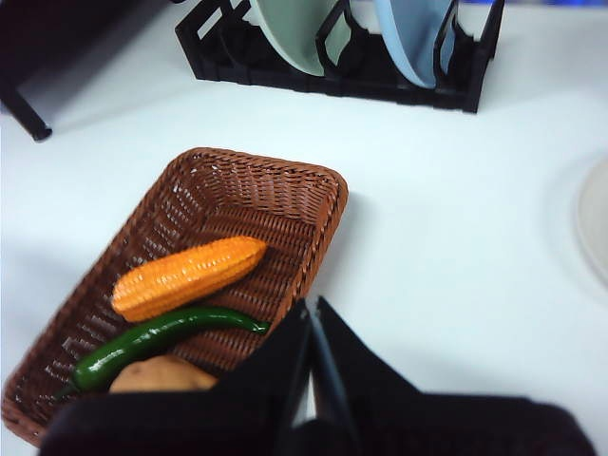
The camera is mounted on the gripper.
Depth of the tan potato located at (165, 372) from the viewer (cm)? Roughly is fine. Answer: Estimated at 31 centimeters.
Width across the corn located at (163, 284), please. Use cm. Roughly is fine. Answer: Around 4 centimeters, I'd say.
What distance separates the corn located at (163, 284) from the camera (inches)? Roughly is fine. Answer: About 14 inches from the camera.
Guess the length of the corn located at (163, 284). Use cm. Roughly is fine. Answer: It's about 14 centimeters long.
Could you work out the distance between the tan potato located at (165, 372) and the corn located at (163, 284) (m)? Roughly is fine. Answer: My estimate is 0.08 meters.
